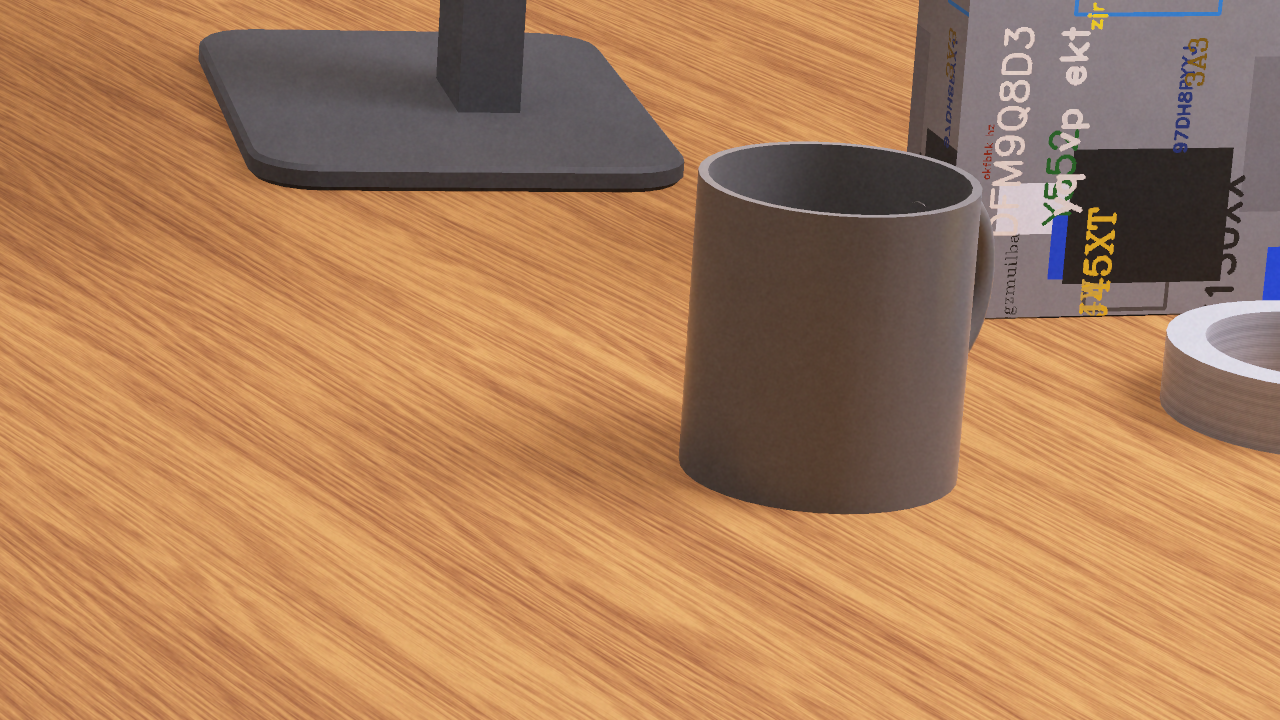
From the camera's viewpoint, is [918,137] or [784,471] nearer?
[784,471]

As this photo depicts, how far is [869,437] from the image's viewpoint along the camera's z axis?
56.66 inches

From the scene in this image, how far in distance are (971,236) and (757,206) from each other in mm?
71

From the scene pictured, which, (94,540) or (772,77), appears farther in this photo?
(772,77)

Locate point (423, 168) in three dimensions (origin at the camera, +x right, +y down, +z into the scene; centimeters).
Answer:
(-8.2, -7.3, 177.0)

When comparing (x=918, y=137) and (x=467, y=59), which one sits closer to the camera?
(x=918, y=137)

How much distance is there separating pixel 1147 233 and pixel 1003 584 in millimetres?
301

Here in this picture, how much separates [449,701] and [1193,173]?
0.49 meters

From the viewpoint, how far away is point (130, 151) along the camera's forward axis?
1802 millimetres

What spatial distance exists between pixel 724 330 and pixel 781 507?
5.8 cm

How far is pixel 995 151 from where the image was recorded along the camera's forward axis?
163.7 cm

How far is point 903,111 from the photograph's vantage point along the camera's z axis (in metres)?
1.94

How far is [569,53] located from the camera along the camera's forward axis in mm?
1957

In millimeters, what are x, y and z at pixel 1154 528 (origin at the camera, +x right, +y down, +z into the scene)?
(160, 52, 1451)

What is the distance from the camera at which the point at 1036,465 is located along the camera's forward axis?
1.50m

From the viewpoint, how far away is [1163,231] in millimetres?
1664

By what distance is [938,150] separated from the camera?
165.2cm
